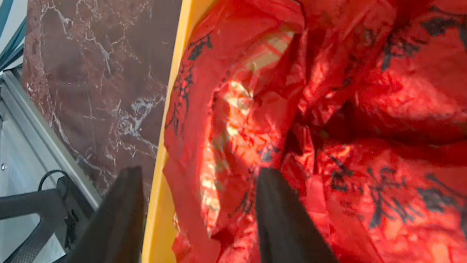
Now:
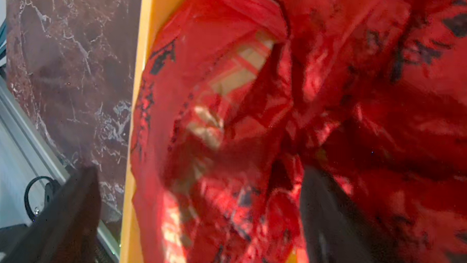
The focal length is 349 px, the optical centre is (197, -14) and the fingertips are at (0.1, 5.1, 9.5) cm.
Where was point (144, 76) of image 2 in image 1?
[182, 62]
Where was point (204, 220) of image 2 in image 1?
[233, 172]
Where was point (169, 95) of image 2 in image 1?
[208, 74]
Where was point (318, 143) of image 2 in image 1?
[323, 118]
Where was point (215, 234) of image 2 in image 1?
[242, 184]
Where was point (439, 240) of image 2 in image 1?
[413, 181]
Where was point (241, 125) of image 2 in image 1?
[266, 97]
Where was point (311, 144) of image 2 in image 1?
[317, 120]
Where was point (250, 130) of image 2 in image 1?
[273, 101]
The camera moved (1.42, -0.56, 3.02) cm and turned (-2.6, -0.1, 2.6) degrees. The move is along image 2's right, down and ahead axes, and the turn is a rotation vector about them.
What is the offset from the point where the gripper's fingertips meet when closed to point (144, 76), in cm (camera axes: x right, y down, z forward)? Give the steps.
Same point in image 1: (182, 62)
Lens distortion: small
With the camera's turn undone = (182, 62) rotated by (2.6, 0.1, -2.6) degrees = (186, 46)
Parallax in x = 186 - 144 = 42 px
Pixels from centre = 186 - 197 = -11 px
Depth = (focal length * move right - pixels from centre * move ahead) / parallax = (349 * 1.42 - (-11) * 3.02) / 42 = (495.58 - (-33.22)) / 42 = 528.8 / 42 = 12.6 cm
Right of the camera ≈ -1.9 cm
Down from the camera ≈ 3.0 cm
Offset = (right, down, depth) - fingertips = (-1.9, 3.0, 12.6) - (0.1, 5.1, 9.5) = (-2.0, -2.1, 3.1) cm
Between the fingers? no
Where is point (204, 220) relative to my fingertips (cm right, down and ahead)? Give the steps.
Same point in image 1: (233, 172)
Lens distortion: small
With the camera's turn undone = (233, 172) rotated by (2.6, 0.1, -2.6) degrees = (241, 150)
Parallax in y = 150 - 220 = -70 px
Pixels from centre = 150 - (-14) = 164 px
Depth = (focal length * move down - pixels from centre * move ahead) / parallax = (349 * (-0.56) - 164 * 3.02) / (-70) = (-195.44 - 495.28) / (-70) = -690.72 / (-70) = 9.9 cm
Right of the camera ≈ 0.2 cm
Down from the camera ≈ 6.2 cm
Offset = (right, down, depth) - fingertips = (0.2, 6.2, 9.9) - (0.1, 5.1, 9.5) = (0.1, 1.1, 0.4) cm
Between the fingers? maybe
